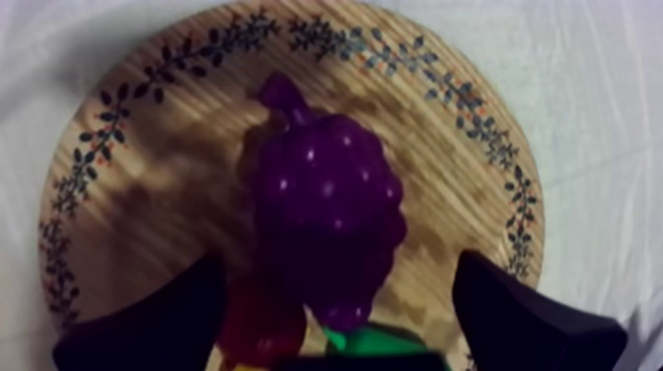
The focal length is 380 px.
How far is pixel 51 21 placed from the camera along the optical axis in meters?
0.163

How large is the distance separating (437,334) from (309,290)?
121 millimetres

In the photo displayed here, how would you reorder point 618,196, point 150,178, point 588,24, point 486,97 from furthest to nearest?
point 618,196
point 588,24
point 486,97
point 150,178

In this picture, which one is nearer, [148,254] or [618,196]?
[148,254]

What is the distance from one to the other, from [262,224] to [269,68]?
0.080 meters

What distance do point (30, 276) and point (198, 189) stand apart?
136 mm

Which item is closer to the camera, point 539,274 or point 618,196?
point 539,274

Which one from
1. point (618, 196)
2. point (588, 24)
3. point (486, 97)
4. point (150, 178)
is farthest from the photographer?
point (618, 196)

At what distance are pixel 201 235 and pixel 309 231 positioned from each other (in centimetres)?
7.5

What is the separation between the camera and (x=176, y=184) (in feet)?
0.630

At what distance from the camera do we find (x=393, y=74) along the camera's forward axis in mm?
198

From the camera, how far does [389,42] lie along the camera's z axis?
193 millimetres

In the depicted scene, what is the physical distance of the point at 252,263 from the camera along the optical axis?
21.0cm

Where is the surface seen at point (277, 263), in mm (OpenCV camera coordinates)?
(-24, 34, 168)

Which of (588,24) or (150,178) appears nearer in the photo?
(150,178)

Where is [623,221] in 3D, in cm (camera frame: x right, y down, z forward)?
(26.2, 3.0, 26.8)

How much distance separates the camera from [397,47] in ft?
0.638

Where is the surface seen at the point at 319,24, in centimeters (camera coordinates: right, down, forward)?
(-0.6, -8.5, 18.5)

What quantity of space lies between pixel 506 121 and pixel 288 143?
137 millimetres

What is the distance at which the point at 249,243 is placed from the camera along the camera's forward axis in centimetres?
20.7

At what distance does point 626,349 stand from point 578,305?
0.153 metres

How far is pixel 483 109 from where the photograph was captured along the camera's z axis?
0.685 ft

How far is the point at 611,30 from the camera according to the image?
0.235 metres
